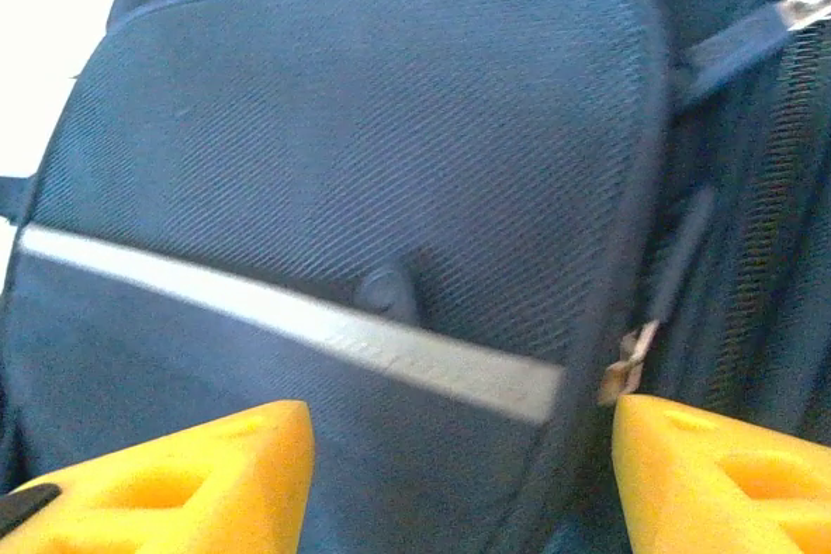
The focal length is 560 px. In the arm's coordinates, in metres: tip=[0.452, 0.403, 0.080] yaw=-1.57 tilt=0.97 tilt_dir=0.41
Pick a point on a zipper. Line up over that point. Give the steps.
Zipper: at (782, 180)
Where the gripper would land: (496, 429)
Error right in the picture: about 0.055 m
Error up in the picture: about 0.040 m
Picture right, in the arm's axes = (cos(yaw), sin(yaw)) = (cos(-1.57), sin(-1.57)) = (0.001, -1.000)
Picture up, in the arm's axes = (-sin(yaw), cos(yaw)) = (1.000, 0.001)
Move = error right * picture right + error up * picture up = 0.055 * (0.001, -1.000) + 0.040 * (1.000, 0.001) = (0.040, -0.055) m
New position = tip + move = (0.452, 0.403) + (0.040, -0.055) = (0.492, 0.348) m
Length of the move = sqrt(0.040^2 + (-0.055)^2) = 0.068 m
Already lined up (within 0.02 m)? 0.068 >= 0.02, so no
